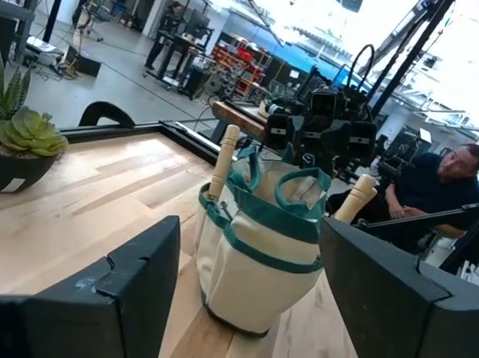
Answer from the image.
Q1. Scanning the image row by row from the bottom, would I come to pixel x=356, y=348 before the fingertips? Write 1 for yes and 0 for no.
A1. 1.

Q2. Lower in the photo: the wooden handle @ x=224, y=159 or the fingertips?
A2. In the photo, the fingertips appear lower than the wooden handle @ x=224, y=159.

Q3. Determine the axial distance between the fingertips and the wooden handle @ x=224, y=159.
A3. 10.9 inches from the fingertips.

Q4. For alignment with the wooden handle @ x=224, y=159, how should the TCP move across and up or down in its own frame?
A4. It's 0.3 inches left and 2.1 inches down in the gripper's frame.

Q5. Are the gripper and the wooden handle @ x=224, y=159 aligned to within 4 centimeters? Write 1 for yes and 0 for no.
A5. 0

